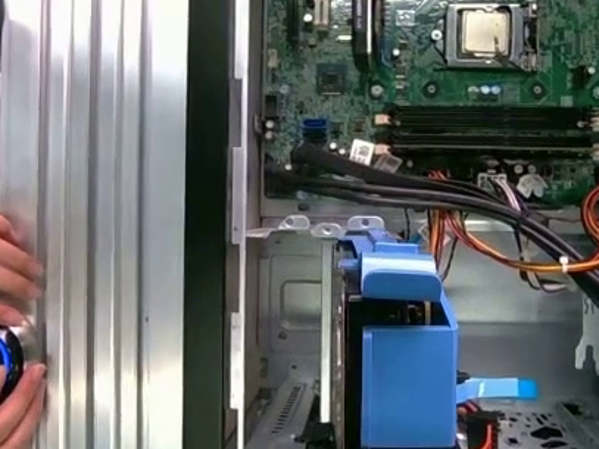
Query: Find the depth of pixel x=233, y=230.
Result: Measured from the camera, pixel x=233, y=230 is 270 millimetres away.
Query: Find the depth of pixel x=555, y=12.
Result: Measured from the camera, pixel x=555, y=12 is 391 millimetres away.
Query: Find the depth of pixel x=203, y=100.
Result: Measured from the camera, pixel x=203, y=100 is 265 millimetres away.
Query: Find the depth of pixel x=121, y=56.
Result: Measured from the camera, pixel x=121, y=56 is 454 millimetres away.
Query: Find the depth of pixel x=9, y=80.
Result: Measured from the camera, pixel x=9, y=80 is 464 millimetres away.
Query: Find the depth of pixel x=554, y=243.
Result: Measured from the camera, pixel x=554, y=243 is 328 millimetres away.
